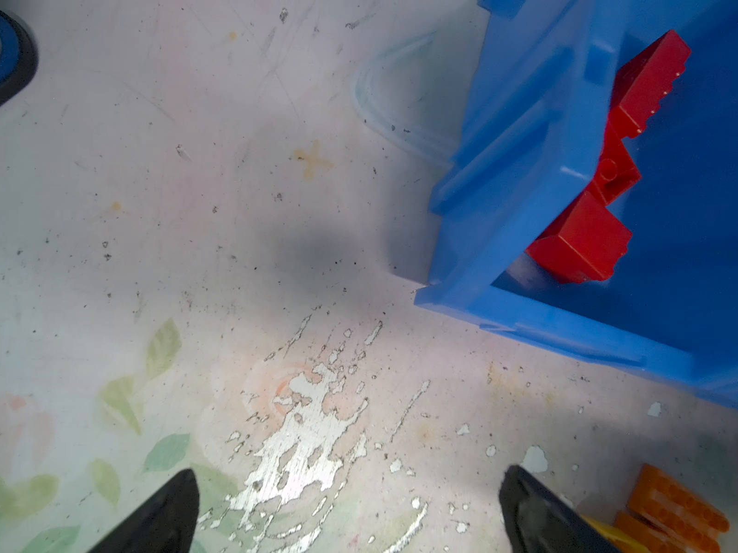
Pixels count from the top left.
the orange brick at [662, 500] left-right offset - right 20.8 centimetres
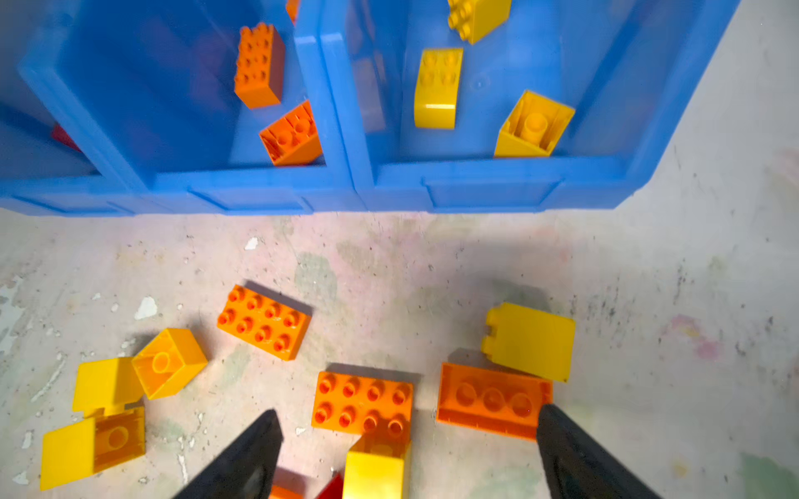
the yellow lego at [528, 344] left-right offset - right 7.0 centimetres
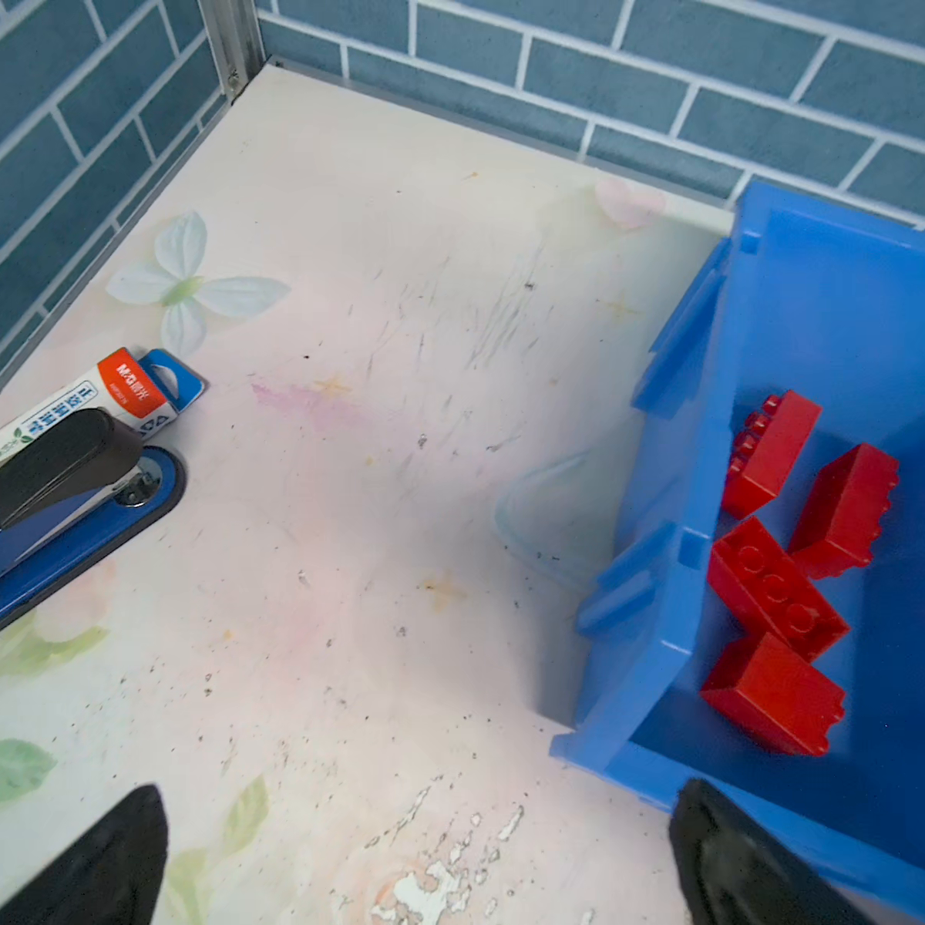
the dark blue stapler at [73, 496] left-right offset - left 16.4 centimetres
